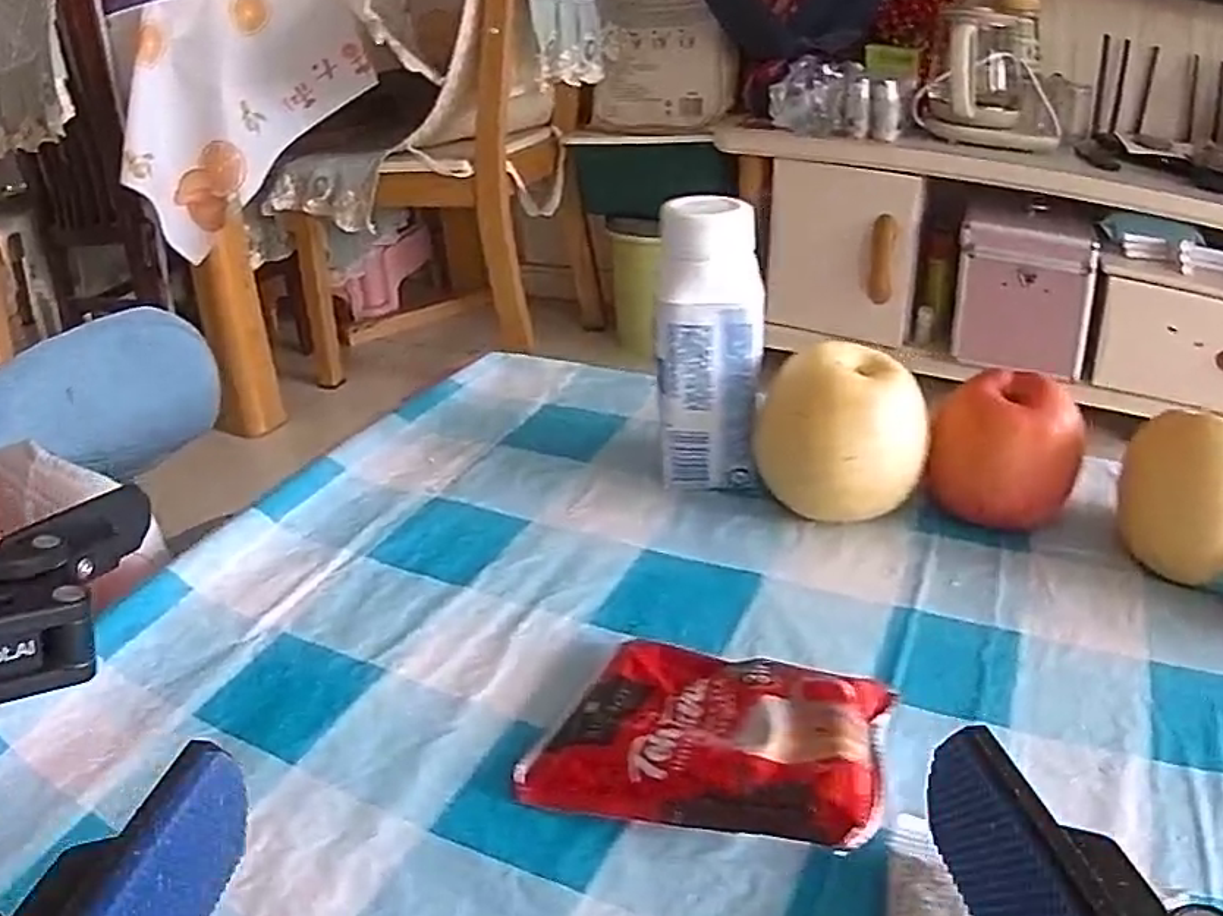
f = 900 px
1. In the camera's view, should the gripper head right or left to get from the red apple to the red snack wrapper?
left
2. To back away from the red apple, should the gripper move toward the left or right side of the image?
left
3. In a NumPy image array indexed as img[row, col] with row 0 at the top, is the row index of the red snack wrapper larger than that of the white bottle seen at (710, 349)?
yes
4. First claim: the red snack wrapper is nearer the camera than the white bottle seen at (710, 349). Second claim: the white bottle seen at (710, 349) is nearer the camera than the red snack wrapper. Which is false, the second claim or the first claim?
the second claim
5. After mirroring the image left-to-right, which would appear higher, the red apple or the red snack wrapper?
the red apple
